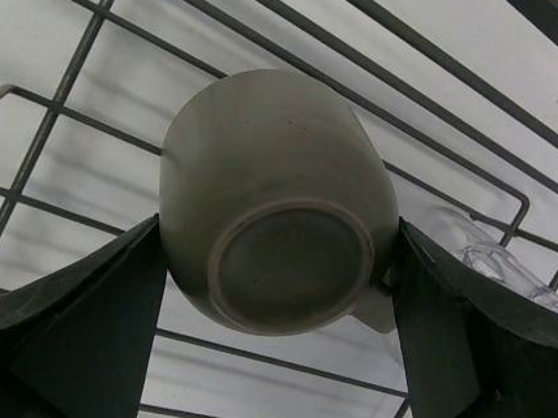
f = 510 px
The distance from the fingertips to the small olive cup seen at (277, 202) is 0.037m.
